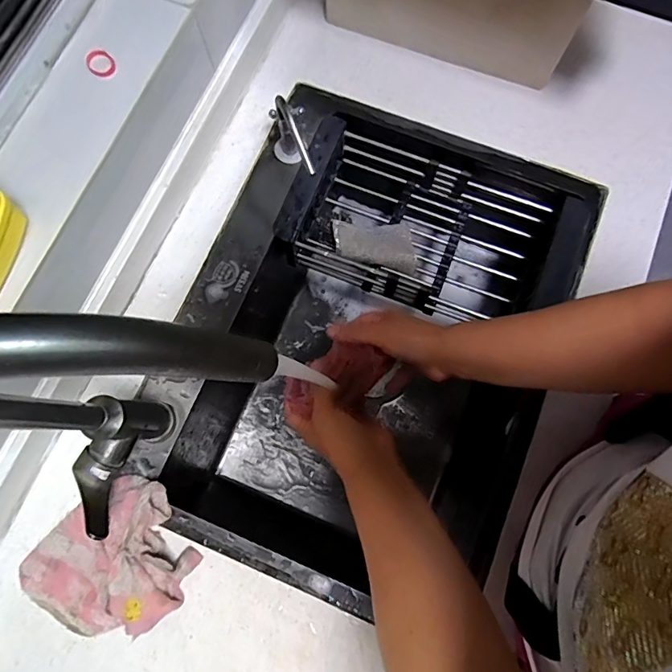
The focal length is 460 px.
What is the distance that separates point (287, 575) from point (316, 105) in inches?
23.66

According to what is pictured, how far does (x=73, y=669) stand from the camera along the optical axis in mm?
483

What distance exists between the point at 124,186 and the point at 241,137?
0.17m

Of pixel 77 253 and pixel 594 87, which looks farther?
pixel 594 87

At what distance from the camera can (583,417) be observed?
1.674 ft

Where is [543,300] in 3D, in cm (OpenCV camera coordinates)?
(25.9, -4.5, 57.2)

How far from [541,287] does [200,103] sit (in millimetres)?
485

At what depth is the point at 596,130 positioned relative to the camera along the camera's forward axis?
642mm

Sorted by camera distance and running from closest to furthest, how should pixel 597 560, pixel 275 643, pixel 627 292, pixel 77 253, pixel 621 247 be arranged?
pixel 597 560, pixel 627 292, pixel 275 643, pixel 77 253, pixel 621 247

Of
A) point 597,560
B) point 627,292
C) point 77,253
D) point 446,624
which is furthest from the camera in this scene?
point 77,253

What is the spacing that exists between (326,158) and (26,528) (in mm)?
581

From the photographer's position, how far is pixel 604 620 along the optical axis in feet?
0.74

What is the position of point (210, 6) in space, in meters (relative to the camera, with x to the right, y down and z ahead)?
(-0.148, -0.389, 0.541)

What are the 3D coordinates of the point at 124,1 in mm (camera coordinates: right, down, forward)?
(-227, -360, 493)

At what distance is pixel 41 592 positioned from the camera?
492mm

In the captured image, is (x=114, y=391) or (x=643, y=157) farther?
(x=643, y=157)

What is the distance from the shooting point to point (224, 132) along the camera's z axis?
0.64m

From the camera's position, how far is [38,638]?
1.614 ft

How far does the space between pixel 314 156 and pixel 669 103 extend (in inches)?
19.86

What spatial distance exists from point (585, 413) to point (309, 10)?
0.66m

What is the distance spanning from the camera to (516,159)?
628 mm

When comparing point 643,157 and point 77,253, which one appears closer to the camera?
point 77,253

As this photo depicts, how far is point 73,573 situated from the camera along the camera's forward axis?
19.56 inches
